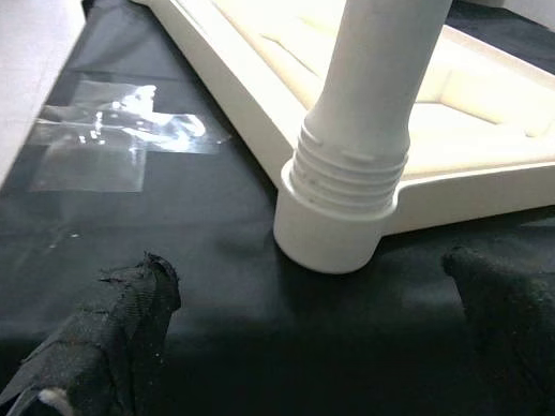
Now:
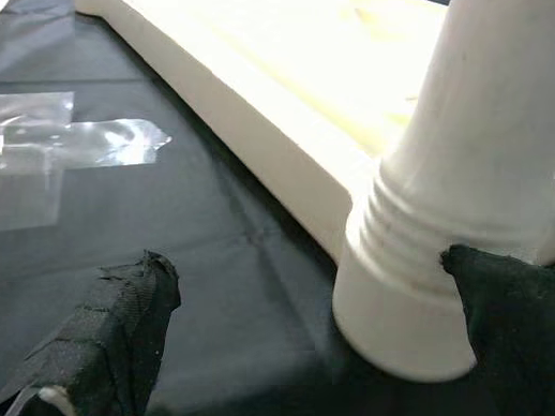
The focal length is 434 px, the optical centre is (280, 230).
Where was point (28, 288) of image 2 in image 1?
[122, 236]
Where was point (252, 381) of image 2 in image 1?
[276, 322]
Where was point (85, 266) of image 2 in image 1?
[162, 226]
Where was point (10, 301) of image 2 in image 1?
[109, 243]
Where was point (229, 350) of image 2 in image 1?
[262, 298]
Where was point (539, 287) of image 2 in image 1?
on the gripper
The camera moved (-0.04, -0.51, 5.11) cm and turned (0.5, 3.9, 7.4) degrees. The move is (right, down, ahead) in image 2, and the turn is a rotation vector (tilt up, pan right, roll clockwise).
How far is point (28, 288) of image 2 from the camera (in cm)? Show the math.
Same point in image 1: (122, 236)
Lens distortion: small
Corrected for the turn = (122, 236) rotated by (-0.5, -3.9, -7.4) degrees = (90, 263)
Parallax in x = 90 - 28 = 62 px
Pixels from centre = 90 - 280 = -190 px
Depth = (focal length * move right - pixels from centre * move ahead) / parallax = (434 * (-0.04) - (-190) * 5.11) / 62 = (-17.36 - (-970.9)) / 62 = 953.54 / 62 = 15.4 cm
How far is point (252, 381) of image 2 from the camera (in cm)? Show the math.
Same point in image 1: (276, 322)
Lens distortion: small
Corrected for the turn = (276, 322) rotated by (-0.5, -3.9, -7.4) degrees = (259, 328)
Parallax in y = 328 - 381 = -53 px
Pixels from centre = 328 - 230 = 98 px
Depth = (focal length * move down - pixels from centre * move ahead) / parallax = (434 * (-0.51) - 98 * 5.11) / (-53) = (-221.34 - 500.78) / (-53) = -722.12 / (-53) = 13.6 cm
